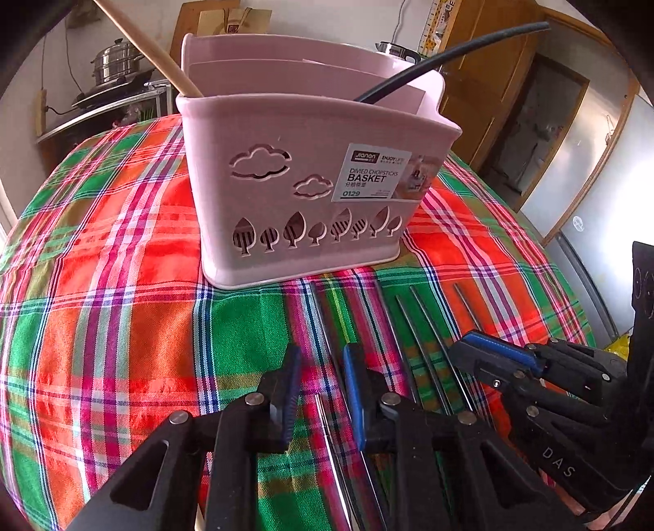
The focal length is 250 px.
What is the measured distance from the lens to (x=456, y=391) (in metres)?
0.132

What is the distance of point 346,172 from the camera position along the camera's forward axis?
4.39 inches

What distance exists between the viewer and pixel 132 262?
134mm

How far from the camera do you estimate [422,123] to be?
9.6cm

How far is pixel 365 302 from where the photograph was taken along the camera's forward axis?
0.514ft

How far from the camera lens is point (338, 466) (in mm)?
99

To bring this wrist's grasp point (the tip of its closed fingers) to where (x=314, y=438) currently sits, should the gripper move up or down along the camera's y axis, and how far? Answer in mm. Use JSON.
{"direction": "down", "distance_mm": 39}

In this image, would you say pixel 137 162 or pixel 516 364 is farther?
pixel 137 162

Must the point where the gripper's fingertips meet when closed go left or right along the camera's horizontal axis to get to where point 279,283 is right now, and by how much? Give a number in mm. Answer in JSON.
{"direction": "left", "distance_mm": 27}

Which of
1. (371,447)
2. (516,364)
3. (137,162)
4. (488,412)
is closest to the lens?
(371,447)

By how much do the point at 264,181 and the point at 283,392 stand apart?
0.282 feet

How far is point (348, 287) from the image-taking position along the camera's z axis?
160mm

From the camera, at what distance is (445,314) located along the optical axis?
0.542ft

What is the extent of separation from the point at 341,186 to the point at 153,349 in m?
0.131

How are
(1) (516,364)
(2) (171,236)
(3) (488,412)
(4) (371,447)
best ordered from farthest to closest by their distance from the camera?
(2) (171,236)
(3) (488,412)
(1) (516,364)
(4) (371,447)

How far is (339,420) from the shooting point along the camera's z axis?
0.113 m

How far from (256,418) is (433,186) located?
0.322m

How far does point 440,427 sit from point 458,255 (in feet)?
0.588

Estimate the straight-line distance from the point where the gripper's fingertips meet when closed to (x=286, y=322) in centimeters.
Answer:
2.6

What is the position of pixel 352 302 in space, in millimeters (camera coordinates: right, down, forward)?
(18, 10, 154)

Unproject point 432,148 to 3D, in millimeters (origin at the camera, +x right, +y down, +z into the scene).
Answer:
(58, -74, 112)

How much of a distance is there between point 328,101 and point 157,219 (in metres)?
0.159

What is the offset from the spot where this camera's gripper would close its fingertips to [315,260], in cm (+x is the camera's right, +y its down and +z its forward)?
(-0.5, -5.1, 2.9)

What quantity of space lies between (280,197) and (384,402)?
3.81 inches

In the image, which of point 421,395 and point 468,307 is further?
point 468,307

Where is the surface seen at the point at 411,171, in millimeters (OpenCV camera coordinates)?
(49, -63, 123)

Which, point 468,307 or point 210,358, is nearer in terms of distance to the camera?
point 210,358
